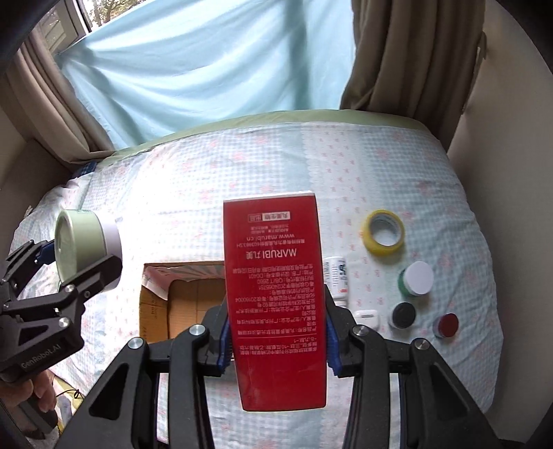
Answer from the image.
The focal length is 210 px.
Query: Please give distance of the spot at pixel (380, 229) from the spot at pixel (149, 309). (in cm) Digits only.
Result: 54.9
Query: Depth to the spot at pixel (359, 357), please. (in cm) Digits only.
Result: 6.3
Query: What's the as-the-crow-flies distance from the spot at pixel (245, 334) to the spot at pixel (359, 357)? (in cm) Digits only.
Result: 4.6
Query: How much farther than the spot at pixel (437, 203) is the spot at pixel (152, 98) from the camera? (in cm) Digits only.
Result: 27.2
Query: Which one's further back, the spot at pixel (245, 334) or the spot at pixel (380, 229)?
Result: spot at pixel (380, 229)
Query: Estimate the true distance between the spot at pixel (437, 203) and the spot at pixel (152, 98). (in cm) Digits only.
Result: 122.3
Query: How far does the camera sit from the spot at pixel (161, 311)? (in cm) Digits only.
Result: 40.8
